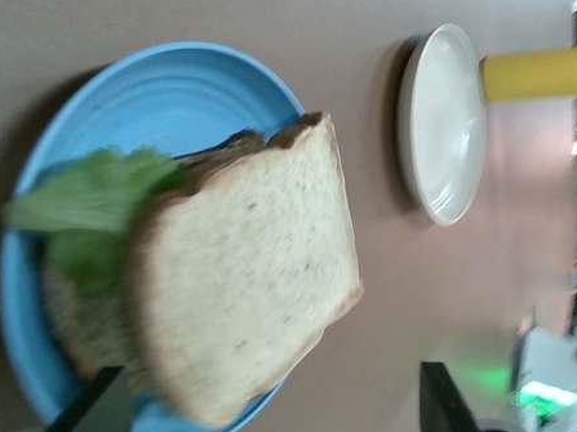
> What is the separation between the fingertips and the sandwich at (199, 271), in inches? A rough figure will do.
2 inches
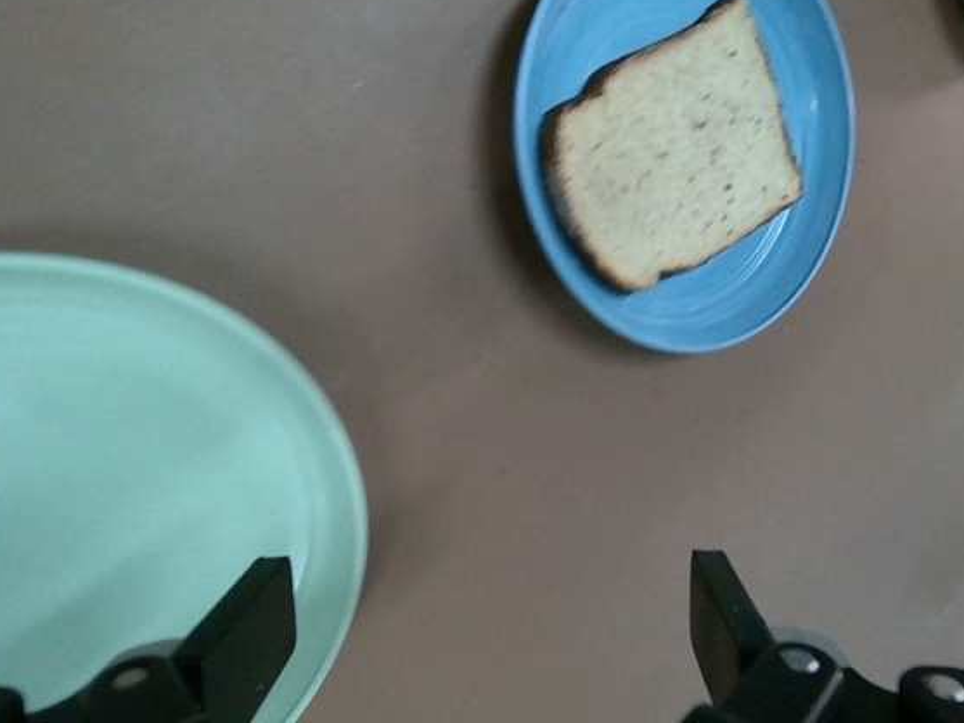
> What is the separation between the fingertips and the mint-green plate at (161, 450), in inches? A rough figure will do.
5 inches
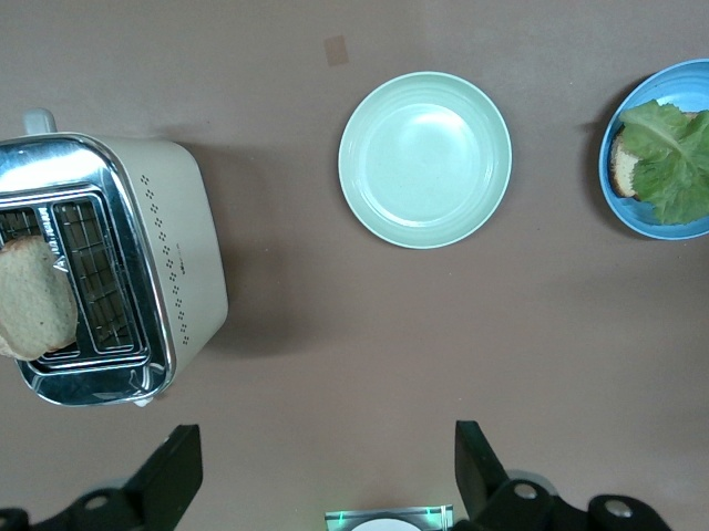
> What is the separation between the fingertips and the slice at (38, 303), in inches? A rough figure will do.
13 inches
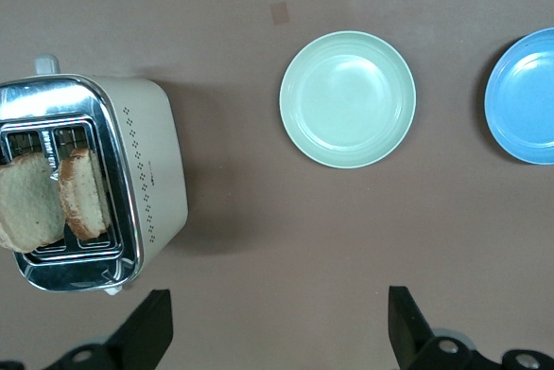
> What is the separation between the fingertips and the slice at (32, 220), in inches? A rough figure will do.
15 inches
